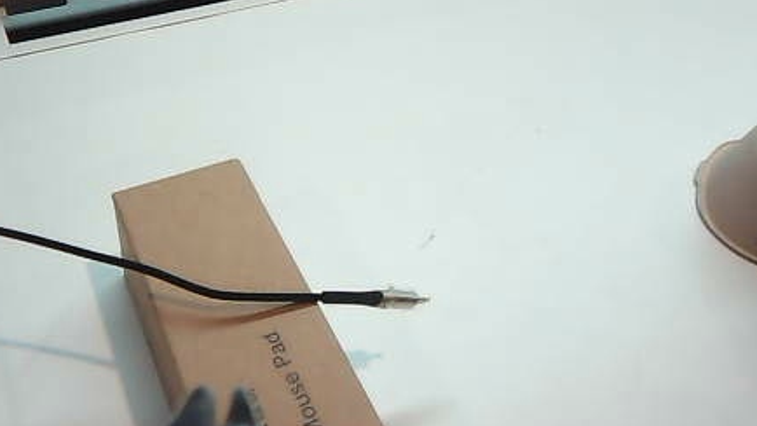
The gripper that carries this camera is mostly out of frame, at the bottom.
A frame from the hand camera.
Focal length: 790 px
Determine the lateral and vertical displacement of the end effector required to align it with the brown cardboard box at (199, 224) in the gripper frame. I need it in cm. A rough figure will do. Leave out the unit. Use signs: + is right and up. [-4, -15]
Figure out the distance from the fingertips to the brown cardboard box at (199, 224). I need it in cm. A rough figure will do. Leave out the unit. 28
